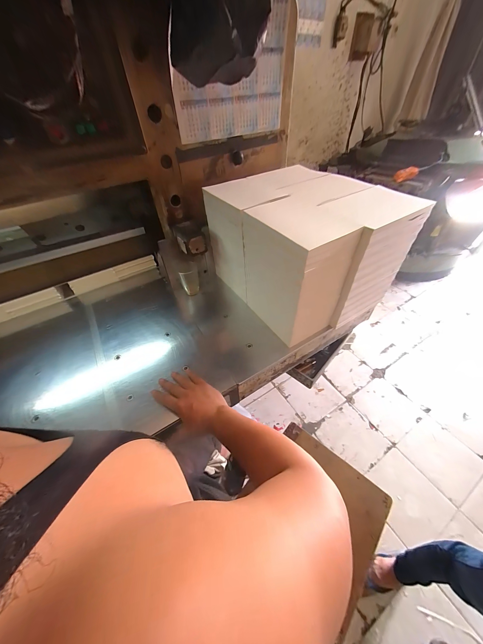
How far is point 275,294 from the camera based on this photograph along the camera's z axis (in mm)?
572

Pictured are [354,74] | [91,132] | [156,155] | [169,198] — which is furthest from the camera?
[354,74]

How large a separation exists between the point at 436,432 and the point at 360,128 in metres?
2.27

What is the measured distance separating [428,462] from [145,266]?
150.8 cm

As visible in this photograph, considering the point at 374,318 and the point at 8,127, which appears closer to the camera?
the point at 8,127

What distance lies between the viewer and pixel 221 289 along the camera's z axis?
2.810 ft

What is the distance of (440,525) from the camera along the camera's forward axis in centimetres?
87.9

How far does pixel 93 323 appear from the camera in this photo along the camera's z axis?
0.66 m

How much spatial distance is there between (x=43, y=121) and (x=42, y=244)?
33.5cm

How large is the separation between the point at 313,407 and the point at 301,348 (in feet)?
2.67

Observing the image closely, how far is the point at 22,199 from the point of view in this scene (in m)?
0.47

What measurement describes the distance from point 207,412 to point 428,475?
118.4 cm

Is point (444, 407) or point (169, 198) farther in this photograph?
point (444, 407)

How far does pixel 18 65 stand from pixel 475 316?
2209 mm

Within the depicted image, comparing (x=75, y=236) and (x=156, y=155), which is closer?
(x=156, y=155)

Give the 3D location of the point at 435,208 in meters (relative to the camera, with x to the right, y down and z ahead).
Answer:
(1.252, -0.728, 1.445)

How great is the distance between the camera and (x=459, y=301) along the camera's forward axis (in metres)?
1.58

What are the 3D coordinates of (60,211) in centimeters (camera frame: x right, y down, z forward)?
(-45.2, -27.7, 56.1)

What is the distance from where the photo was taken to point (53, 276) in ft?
2.33

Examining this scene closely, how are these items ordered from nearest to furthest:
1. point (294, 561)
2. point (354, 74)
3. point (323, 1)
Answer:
1. point (294, 561)
2. point (323, 1)
3. point (354, 74)

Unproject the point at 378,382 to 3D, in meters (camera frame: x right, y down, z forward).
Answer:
(0.801, 0.351, 1.313)

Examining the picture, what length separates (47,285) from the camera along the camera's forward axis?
715 millimetres

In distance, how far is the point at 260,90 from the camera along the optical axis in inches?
22.01
